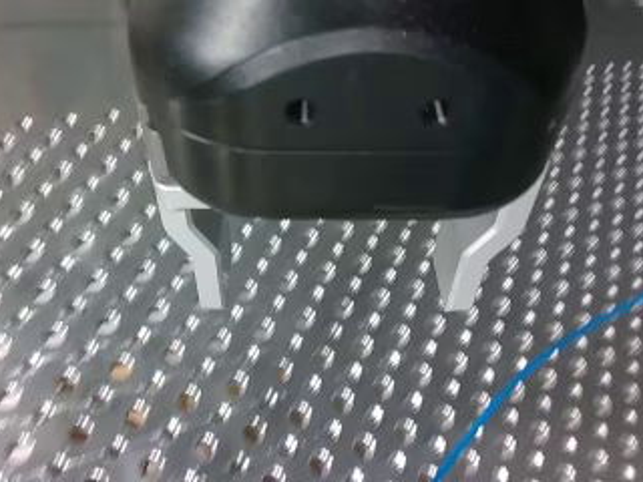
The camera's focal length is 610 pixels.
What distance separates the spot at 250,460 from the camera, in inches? The depth is 8.8 inches.
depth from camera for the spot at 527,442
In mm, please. It's about 262 millimeters away.
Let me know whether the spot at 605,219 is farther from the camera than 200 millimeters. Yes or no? Yes.
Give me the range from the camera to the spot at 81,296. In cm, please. Somewhere near 24.0 centimeters.
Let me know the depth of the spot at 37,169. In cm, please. 26.7 centimeters.
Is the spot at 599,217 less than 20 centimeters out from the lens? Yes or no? No.
